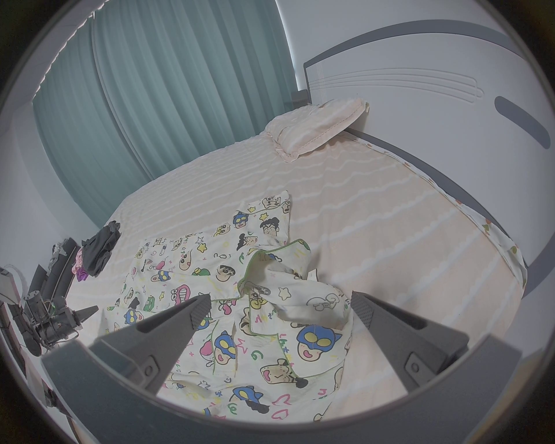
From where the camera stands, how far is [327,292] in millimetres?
172

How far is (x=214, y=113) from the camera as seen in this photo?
3.619ft

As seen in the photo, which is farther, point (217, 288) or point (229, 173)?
point (229, 173)

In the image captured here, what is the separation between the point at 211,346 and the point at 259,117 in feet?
5.33

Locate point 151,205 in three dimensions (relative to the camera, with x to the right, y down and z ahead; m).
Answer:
(-0.704, -0.096, 0.677)

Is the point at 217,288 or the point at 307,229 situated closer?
the point at 217,288

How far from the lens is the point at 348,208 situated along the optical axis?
0.31 meters

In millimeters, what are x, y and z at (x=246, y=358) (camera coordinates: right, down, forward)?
(-40, 180, 152)

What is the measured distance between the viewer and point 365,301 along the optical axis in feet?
0.24

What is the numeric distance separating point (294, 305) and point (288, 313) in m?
0.02

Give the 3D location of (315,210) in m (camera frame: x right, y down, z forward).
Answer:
(0.090, -0.029, 0.341)

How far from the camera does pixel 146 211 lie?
633mm

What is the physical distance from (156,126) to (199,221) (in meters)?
1.40

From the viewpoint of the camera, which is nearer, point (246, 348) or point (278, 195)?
point (246, 348)

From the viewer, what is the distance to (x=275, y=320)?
0.569ft

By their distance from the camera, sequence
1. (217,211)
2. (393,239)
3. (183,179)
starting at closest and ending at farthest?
(393,239)
(217,211)
(183,179)

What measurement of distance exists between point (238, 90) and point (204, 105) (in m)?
0.32

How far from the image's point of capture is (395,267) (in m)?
0.20

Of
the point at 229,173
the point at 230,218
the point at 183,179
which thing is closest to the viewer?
the point at 230,218

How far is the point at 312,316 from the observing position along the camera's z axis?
182 mm

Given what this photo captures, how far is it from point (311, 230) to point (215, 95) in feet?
4.80

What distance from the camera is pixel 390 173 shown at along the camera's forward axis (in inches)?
14.32

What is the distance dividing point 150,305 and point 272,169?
1.790 ft
